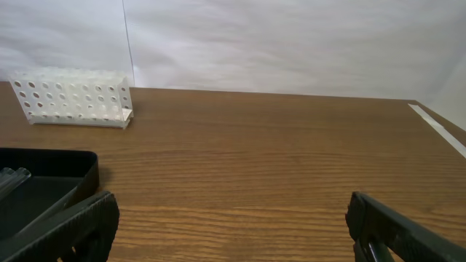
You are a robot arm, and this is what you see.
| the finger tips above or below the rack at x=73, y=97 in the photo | below |
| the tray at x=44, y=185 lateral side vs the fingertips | left |
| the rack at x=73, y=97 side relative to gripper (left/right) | left |
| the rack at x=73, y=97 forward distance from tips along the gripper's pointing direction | 30 cm |
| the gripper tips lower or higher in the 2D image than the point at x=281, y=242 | higher |
